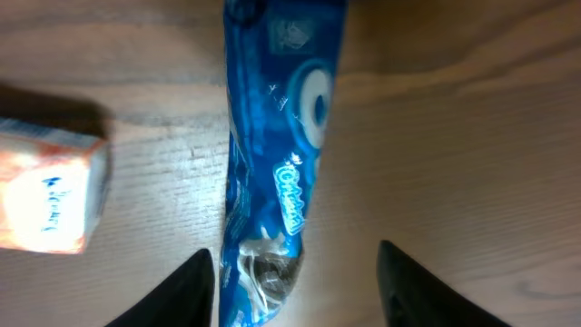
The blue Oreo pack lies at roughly 9.4 cm from the camera.
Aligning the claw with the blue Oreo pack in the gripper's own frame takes 0.1 cm to the left and 7.0 cm up.
